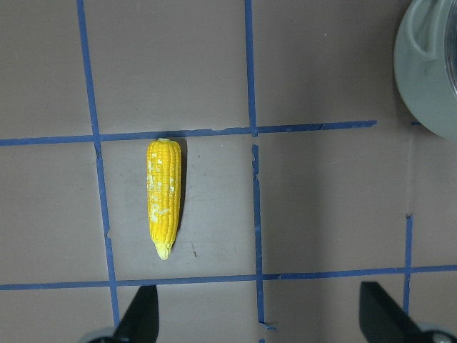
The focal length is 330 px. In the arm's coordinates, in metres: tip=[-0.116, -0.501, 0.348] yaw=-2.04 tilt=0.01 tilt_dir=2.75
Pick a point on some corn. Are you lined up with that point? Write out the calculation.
Corn: at (164, 151)
Spot straight below the gripper: (240, 182)
Error right in the image ~ -0.105 m
Error up in the image ~ 0.052 m
Image right, in the arm's axes = (cos(yaw), sin(yaw)) = (cos(-2.04), sin(-2.04)) = (-0.452, -0.892)
Image up, in the arm's axes = (-sin(yaw), cos(yaw)) = (0.892, -0.452)
Move = error right * image right + error up * image up = -0.105 * (-0.452, -0.892) + 0.052 * (0.892, -0.452) = (0.094, 0.070) m
Target = tip + move = (-0.116, -0.501) + (0.094, 0.070) = (-0.022, -0.431) m
Distance to move = sqrt(0.094**2 + 0.070**2) = 0.117 m
Lined up (within 0.02 m)? 0.117 >= 0.02, so no
